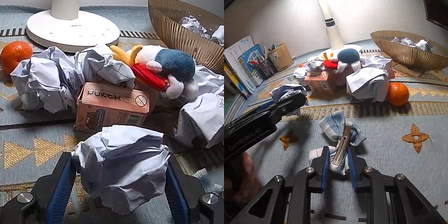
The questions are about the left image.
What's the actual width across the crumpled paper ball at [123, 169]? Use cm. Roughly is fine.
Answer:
5
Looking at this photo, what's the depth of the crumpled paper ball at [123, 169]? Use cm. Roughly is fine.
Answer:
10
